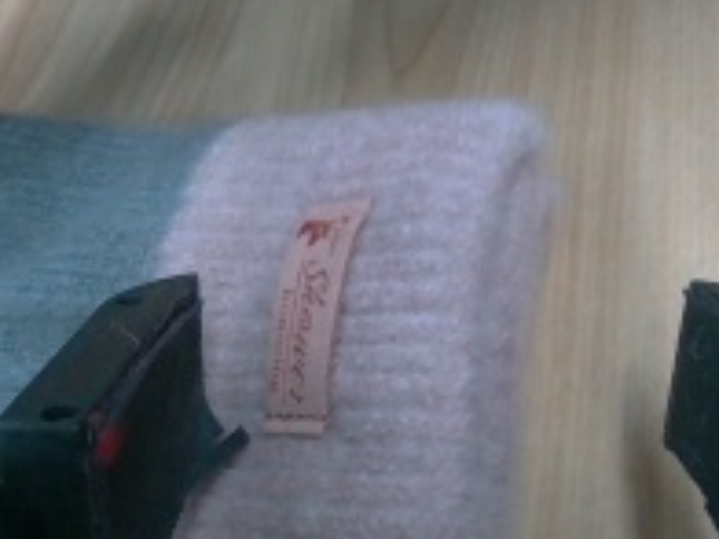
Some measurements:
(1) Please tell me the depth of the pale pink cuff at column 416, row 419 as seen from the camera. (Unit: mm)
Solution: 94 mm from the camera.
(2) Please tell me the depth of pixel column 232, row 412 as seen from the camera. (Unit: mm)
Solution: 103 mm from the camera.
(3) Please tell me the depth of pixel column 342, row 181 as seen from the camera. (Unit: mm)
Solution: 113 mm from the camera.
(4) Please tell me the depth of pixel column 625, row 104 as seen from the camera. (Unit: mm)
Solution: 147 mm from the camera.
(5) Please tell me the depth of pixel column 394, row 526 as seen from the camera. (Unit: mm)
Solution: 91 mm from the camera.
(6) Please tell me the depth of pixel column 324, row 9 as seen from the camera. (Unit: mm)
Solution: 187 mm from the camera.
